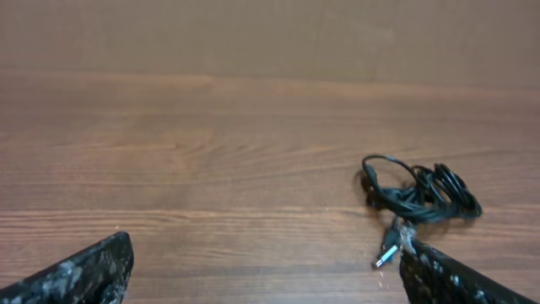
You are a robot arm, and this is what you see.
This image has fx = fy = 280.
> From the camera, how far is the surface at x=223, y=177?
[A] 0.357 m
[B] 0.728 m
A
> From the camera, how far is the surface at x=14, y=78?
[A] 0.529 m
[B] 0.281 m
A
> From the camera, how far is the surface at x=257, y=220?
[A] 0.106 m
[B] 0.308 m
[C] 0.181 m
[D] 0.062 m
B
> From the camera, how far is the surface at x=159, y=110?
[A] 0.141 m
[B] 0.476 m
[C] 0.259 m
B
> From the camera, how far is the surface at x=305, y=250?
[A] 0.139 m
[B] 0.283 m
B
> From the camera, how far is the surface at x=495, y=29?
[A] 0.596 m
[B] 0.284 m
A
